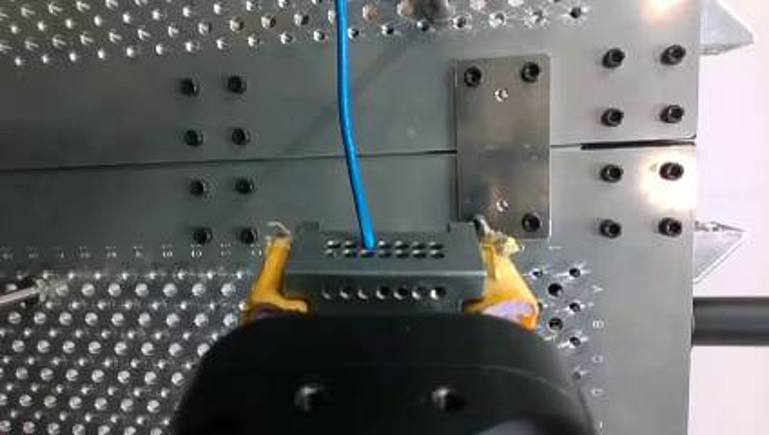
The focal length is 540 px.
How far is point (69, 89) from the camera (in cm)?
35.2
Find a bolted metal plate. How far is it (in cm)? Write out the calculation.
Pixel: (503, 144)
Edges: (457, 146), (548, 146)
Apparent span = 548 - 457 = 91 px
Physical span ≈ 5.0 cm
Depth = focal length × physical span / apparent span = 540 × 5.0 / 91 = 29.7 cm
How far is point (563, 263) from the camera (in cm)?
31.5
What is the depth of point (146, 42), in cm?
34.1
